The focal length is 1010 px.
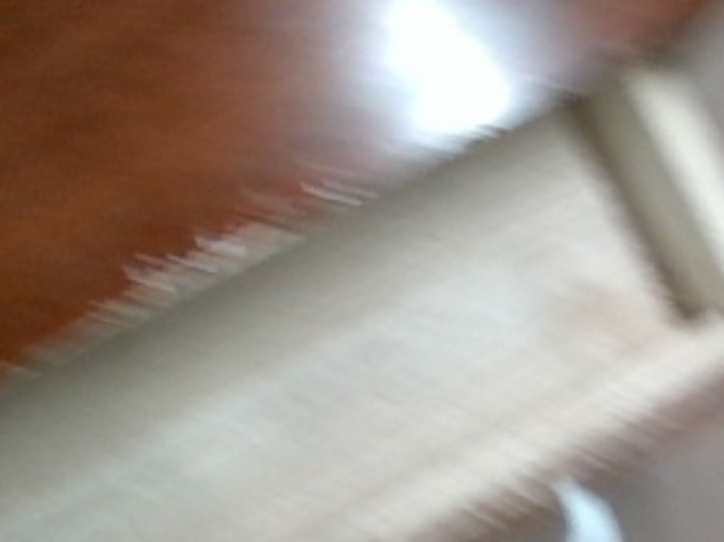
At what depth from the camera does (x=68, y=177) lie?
0.277m

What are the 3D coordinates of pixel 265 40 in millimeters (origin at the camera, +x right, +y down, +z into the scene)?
(-24, -60, 280)

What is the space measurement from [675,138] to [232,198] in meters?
0.141

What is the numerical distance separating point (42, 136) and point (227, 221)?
0.053m

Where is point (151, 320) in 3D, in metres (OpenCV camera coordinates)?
(-0.071, 0.018, 0.355)

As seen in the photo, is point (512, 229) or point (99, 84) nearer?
point (99, 84)

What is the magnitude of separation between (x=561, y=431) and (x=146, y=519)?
14.8 centimetres

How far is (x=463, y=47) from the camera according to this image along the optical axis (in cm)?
27.7

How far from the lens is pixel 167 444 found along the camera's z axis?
34.9 cm

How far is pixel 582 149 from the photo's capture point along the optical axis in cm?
36.4

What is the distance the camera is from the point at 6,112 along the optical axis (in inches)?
11.05

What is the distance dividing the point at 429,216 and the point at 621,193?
70 mm

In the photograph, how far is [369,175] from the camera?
27.3 centimetres

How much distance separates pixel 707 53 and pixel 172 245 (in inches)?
12.94

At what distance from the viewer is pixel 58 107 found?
0.280 meters

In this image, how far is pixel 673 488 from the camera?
1.506 ft

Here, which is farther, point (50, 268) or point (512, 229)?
point (512, 229)

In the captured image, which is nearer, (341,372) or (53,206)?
(53,206)

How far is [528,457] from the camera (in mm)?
287

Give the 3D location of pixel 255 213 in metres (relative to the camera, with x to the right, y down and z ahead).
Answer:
(-0.027, -0.014, 0.272)

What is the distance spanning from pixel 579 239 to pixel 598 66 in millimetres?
97
